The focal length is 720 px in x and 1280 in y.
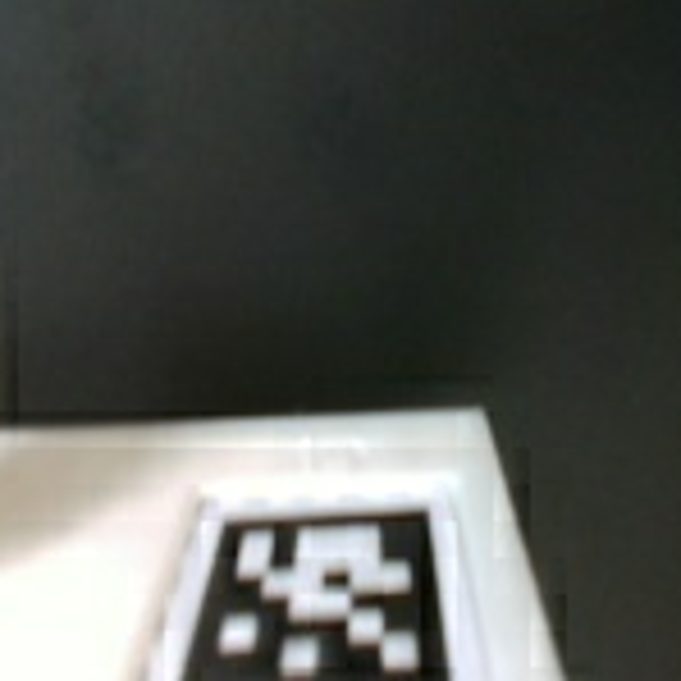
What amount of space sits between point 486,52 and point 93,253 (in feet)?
0.185

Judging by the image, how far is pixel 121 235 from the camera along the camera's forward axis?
10.2 centimetres

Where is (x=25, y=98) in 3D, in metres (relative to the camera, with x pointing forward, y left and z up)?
(0.098, 0.041, 0.018)

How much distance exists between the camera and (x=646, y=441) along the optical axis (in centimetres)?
11.0

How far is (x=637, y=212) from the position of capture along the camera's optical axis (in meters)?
0.104

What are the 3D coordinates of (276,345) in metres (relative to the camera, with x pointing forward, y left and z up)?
(0.105, 0.009, 0.000)

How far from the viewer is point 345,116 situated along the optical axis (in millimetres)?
100

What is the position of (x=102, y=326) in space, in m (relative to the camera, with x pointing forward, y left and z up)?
(0.104, 0.033, 0.001)

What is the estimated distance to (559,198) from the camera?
10.3cm

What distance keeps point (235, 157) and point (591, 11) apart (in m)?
0.051

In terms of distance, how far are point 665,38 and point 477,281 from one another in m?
0.033

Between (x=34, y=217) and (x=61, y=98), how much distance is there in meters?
0.010

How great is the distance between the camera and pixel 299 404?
0.107 meters

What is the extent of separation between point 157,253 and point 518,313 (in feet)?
0.171

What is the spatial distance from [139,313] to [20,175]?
0.018m

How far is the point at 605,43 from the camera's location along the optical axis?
10.0cm

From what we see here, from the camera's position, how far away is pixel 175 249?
102 millimetres

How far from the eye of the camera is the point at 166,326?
0.104m
